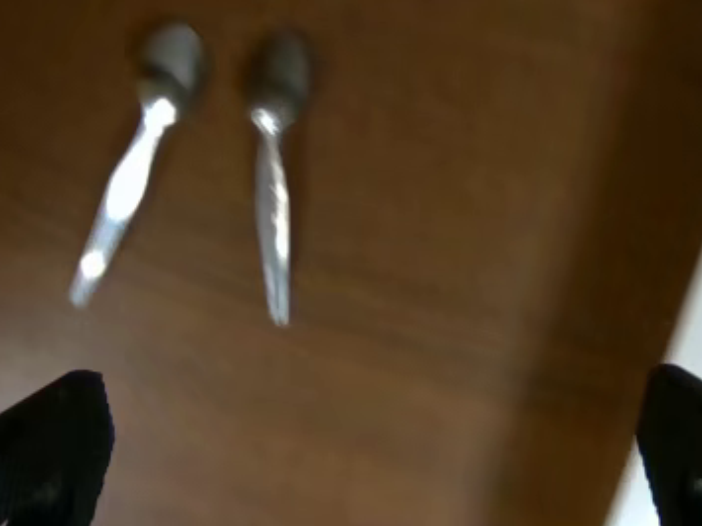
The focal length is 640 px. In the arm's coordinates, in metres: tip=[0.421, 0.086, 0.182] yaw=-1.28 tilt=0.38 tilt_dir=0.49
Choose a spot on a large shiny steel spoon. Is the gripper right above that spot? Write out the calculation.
Large shiny steel spoon: pixel (283, 58)
Where the gripper would land: (409, 217)
Gap right in the image ≈ -0.055 m
Gap up in the image ≈ 0.069 m
Image right, in the arm's axes = (cos(yaw), sin(yaw)) = (cos(-1.28), sin(-1.28)) = (0.287, -0.958)
Image up, in the arm's axes = (-sin(yaw), cos(yaw)) = (0.958, 0.287)
Move = gap right * image right + gap up * image up = -0.055 * (0.287, -0.958) + 0.069 * (0.958, 0.287) = (0.050, 0.072) m
New position = tip + move = (0.421, 0.086) + (0.050, 0.072) = (0.471, 0.158) m
Distance to move = sqrt(0.050^2 + 0.072^2) = 0.088 m
Lined up (within 0.02 m)? 0.088 >= 0.02, so no
